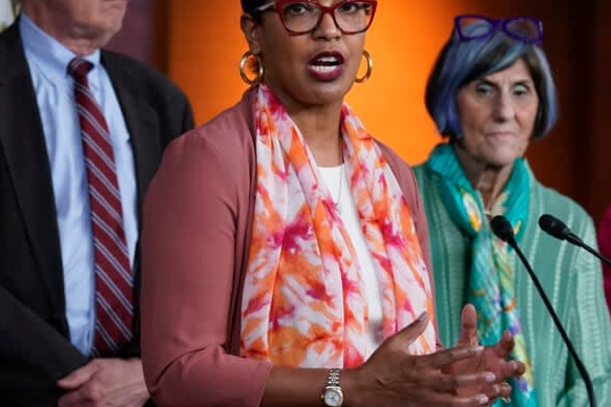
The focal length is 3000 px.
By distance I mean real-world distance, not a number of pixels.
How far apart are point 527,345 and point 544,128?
0.67 m

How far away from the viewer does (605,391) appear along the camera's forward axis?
6630 mm

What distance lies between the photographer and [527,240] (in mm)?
6738

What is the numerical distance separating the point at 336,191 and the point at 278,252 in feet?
1.08

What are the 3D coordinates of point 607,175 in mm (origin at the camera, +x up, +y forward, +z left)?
(125, 13443, -1352)

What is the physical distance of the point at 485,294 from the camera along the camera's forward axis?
21.4ft

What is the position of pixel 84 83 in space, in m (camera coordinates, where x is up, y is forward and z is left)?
(0.26, 6.48, 0.48)

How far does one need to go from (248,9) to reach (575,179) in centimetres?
920

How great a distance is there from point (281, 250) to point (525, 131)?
272cm

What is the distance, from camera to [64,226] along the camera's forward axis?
244 inches

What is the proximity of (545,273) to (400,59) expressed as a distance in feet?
18.7

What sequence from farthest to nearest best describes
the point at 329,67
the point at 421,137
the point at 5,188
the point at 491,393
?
the point at 421,137, the point at 5,188, the point at 329,67, the point at 491,393

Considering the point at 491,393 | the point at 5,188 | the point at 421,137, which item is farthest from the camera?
the point at 421,137

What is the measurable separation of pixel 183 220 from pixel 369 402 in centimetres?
48

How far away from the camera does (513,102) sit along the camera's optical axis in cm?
682

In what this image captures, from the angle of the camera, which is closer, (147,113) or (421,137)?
(147,113)

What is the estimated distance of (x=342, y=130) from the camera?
4.61 meters

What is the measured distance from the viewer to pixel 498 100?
22.3 ft

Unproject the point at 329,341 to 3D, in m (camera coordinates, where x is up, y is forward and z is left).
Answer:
(-0.19, 4.12, -0.03)

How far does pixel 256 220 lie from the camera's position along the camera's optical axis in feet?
13.8

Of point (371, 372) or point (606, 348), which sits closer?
point (371, 372)

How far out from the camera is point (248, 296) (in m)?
4.14

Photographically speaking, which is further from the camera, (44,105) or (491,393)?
(44,105)
